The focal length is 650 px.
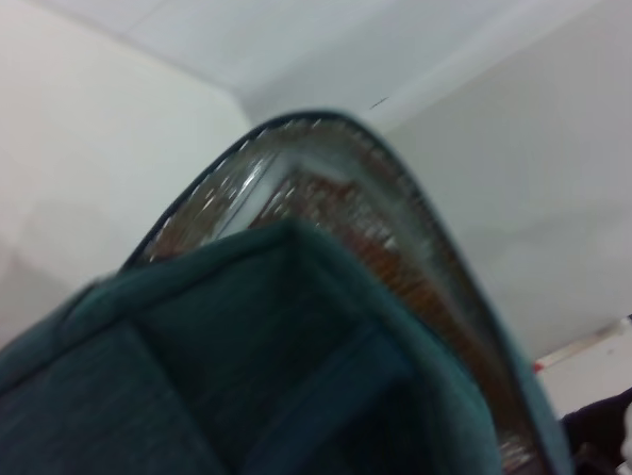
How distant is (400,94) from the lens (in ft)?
4.023

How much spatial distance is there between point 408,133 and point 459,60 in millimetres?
308

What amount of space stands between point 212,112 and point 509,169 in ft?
3.118

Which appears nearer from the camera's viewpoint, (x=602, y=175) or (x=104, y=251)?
(x=104, y=251)

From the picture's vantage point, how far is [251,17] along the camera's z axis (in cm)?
64.4

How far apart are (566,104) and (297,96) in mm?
765

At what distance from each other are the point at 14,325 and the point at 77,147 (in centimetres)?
15.8

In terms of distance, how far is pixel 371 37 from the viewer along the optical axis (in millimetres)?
858

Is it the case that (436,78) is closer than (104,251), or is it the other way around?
(104,251)

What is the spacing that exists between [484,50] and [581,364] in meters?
0.775

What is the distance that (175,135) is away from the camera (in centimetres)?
57.2

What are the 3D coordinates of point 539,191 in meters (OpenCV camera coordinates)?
(0.505, -0.104, 1.479)

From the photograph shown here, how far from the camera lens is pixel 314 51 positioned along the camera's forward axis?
31.77 inches

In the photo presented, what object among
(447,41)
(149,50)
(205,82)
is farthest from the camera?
(447,41)

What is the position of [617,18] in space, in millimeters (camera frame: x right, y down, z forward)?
(639, -464, 1398)

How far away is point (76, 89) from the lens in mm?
448

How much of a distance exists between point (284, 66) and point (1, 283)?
575 millimetres

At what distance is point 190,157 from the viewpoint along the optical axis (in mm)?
581

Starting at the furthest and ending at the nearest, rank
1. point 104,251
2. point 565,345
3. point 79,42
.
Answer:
point 565,345, point 79,42, point 104,251

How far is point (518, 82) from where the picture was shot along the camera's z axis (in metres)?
1.448

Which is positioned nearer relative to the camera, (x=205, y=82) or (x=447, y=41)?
(x=205, y=82)

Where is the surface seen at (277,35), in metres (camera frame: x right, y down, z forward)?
(-0.043, -0.221, 0.713)

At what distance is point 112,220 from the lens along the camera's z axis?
15.80 inches
